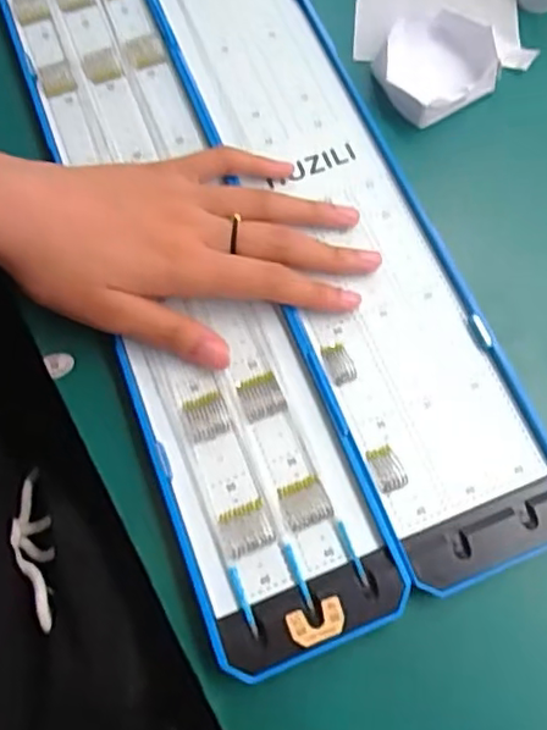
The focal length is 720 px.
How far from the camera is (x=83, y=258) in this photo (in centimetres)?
33.9

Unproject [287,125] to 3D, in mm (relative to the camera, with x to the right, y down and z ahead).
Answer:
(8, -141, 409)

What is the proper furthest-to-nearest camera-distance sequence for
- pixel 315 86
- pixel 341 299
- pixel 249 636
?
pixel 315 86 → pixel 341 299 → pixel 249 636

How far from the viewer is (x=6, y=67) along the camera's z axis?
16.41 inches

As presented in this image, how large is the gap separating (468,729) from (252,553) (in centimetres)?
11.7

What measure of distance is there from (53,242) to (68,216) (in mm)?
15

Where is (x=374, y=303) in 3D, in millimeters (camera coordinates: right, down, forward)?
(52, -33, 374)

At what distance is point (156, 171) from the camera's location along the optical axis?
14.66 inches

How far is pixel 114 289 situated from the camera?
1.117 ft

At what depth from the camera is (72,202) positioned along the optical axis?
13.61 inches

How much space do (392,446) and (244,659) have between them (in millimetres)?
114

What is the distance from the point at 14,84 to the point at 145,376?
201mm

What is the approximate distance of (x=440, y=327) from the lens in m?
0.372

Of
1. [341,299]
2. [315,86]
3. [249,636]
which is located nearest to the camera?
[249,636]

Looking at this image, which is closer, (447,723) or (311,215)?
(447,723)

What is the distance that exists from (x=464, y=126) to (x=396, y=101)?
0.154 feet

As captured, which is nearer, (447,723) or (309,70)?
(447,723)

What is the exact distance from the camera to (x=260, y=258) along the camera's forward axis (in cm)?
36.0

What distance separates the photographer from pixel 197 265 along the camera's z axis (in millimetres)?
349

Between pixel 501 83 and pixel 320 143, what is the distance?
0.394ft

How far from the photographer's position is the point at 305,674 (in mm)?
338

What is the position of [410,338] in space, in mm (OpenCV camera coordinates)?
(70, -15, 371)

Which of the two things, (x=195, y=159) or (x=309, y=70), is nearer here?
(x=195, y=159)
